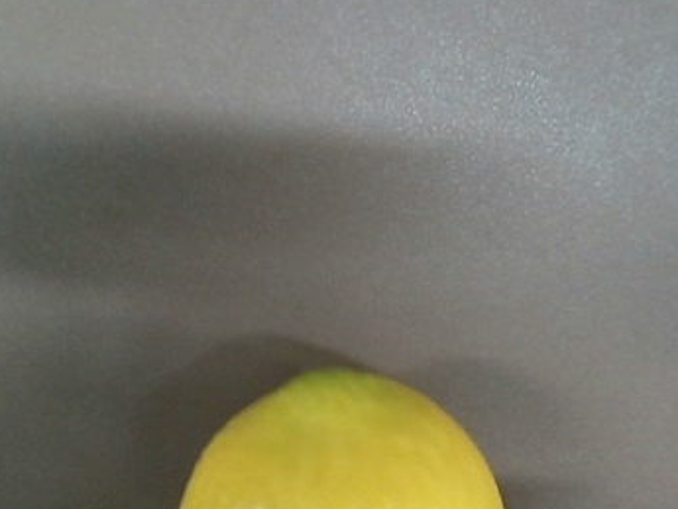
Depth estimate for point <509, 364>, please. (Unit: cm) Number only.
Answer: 16.4
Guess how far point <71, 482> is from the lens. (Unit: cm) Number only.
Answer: 17.2
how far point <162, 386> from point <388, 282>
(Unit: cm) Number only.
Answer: 5.4
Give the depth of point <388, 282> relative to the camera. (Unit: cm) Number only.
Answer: 16.1
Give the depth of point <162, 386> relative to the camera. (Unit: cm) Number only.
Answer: 16.7
